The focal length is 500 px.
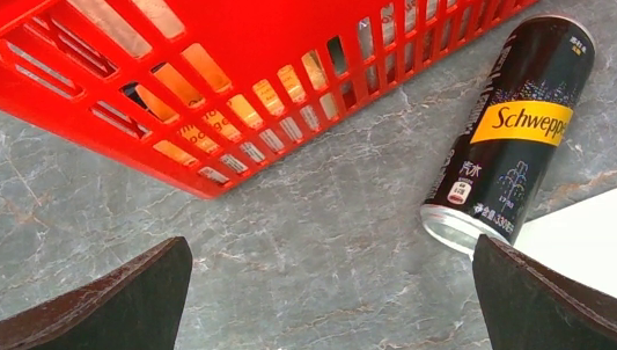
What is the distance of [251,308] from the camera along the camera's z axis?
0.33 m

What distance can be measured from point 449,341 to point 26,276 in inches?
11.96

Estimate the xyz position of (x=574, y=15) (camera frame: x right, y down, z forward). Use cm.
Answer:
(19.4, -11.6, 35.4)

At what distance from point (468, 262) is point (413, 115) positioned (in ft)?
0.36

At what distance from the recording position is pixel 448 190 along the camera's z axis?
0.897 feet

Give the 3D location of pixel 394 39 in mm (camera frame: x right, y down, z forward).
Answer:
(51, -79, 292)

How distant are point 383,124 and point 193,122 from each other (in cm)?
14.9

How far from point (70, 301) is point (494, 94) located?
0.26 m

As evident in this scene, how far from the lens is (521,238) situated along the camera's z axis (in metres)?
0.30

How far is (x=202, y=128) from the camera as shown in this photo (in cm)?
26.5

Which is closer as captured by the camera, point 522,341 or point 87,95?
point 522,341

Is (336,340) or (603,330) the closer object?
(603,330)

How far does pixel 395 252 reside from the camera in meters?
0.32

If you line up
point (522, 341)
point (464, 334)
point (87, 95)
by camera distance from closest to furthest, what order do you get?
1. point (522, 341)
2. point (87, 95)
3. point (464, 334)

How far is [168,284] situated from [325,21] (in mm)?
158

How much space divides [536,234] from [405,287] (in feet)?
0.29

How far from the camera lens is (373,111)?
0.36 meters

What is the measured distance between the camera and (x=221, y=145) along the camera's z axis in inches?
11.47

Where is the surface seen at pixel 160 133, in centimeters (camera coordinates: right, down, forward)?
(-7.2, -2.0, 25.0)

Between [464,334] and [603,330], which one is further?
[464,334]

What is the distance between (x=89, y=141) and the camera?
0.23 m

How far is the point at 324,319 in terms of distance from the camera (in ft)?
1.03

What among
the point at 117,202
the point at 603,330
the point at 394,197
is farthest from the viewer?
the point at 117,202
